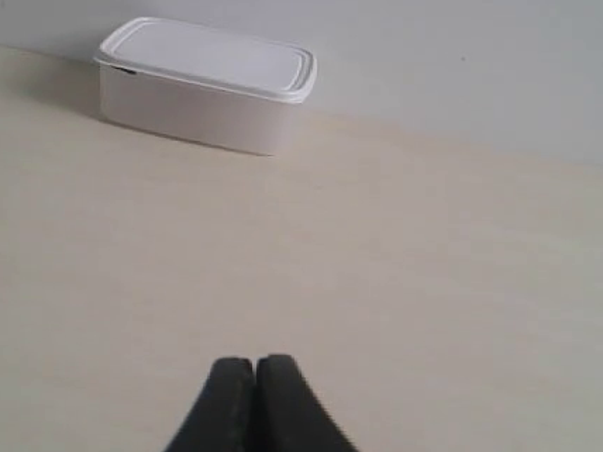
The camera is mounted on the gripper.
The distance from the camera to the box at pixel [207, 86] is 57 cm.
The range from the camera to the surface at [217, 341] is 41 cm.
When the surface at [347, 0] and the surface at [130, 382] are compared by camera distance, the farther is the surface at [347, 0].
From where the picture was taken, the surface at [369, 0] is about 65 cm away.
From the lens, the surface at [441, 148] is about 70 cm away.
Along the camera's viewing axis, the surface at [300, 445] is 9 cm out.
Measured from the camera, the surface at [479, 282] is 51 cm away.
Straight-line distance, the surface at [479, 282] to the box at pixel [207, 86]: 27 cm.
